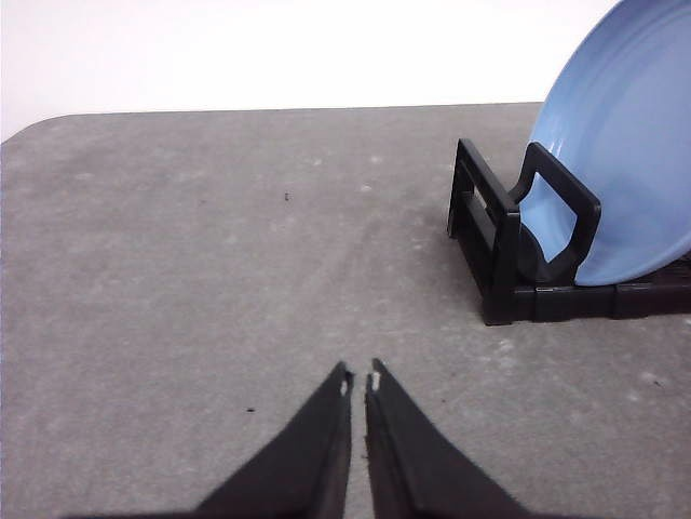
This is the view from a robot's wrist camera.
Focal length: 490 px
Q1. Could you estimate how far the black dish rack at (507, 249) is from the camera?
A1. The camera is 0.284 metres from the black dish rack at (507, 249).

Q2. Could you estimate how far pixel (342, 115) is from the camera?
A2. The camera is 0.680 metres from pixel (342, 115).

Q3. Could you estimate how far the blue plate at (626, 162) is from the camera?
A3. The camera is 0.333 metres from the blue plate at (626, 162).

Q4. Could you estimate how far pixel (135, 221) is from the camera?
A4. The camera is 0.429 metres from pixel (135, 221).

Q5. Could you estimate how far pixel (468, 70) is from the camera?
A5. The camera is 0.698 metres from pixel (468, 70).

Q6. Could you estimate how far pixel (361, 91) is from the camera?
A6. The camera is 0.704 metres from pixel (361, 91).

